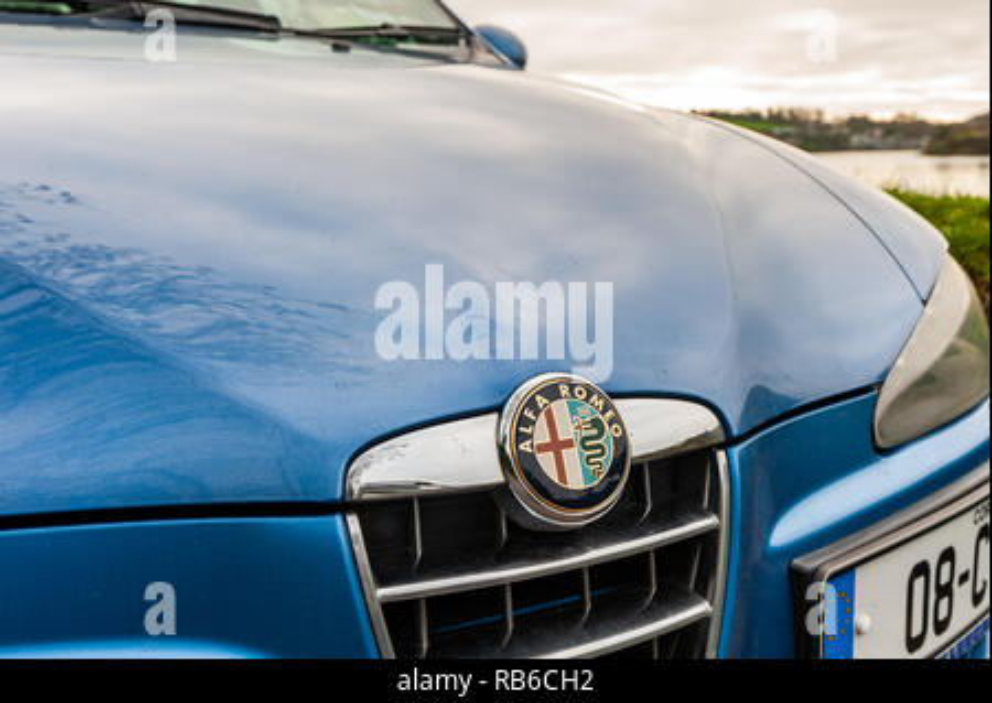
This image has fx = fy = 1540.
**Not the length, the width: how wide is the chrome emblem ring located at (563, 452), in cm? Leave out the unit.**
8.8

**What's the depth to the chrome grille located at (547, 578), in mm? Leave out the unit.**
923

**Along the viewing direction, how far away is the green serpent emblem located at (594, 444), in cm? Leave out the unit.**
89.6

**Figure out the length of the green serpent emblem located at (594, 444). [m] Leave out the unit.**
0.036

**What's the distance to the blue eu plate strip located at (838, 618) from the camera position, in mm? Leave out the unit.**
1036

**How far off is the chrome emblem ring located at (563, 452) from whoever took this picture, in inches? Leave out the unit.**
34.9

